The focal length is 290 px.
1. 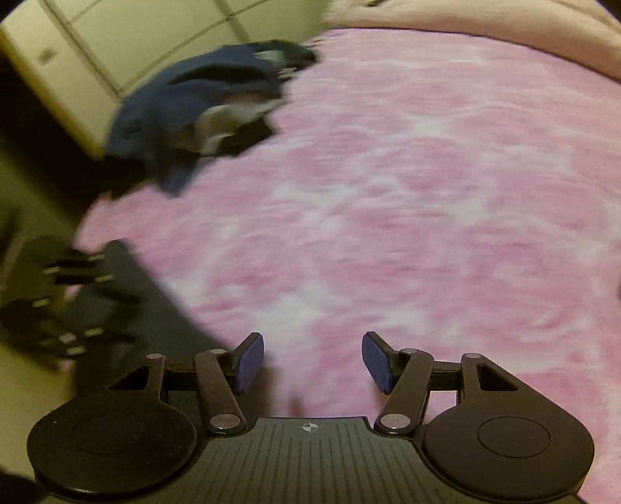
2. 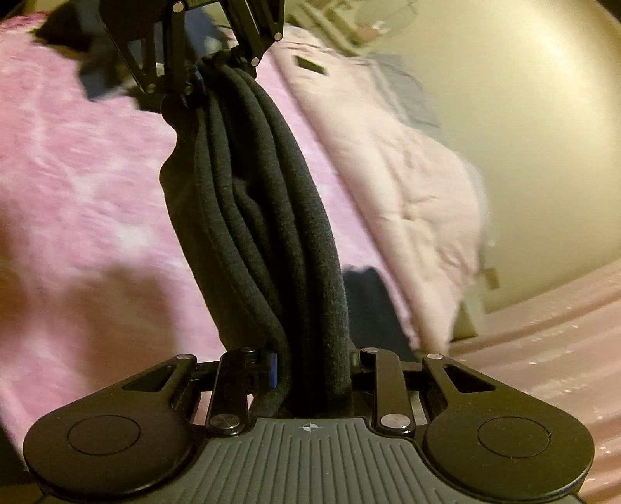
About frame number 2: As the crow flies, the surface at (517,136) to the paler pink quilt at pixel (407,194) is 105.3 centimeters.
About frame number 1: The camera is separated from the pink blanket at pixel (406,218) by 25.1 centimeters.
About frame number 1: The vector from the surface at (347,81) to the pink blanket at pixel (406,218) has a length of 37.4 centimeters.
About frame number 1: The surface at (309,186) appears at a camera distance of 32.9 centimeters.
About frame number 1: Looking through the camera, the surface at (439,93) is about 34.1 centimeters away.
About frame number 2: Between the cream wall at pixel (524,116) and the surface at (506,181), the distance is 45.7 centimeters.
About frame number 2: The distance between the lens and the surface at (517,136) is 132.4 centimeters.
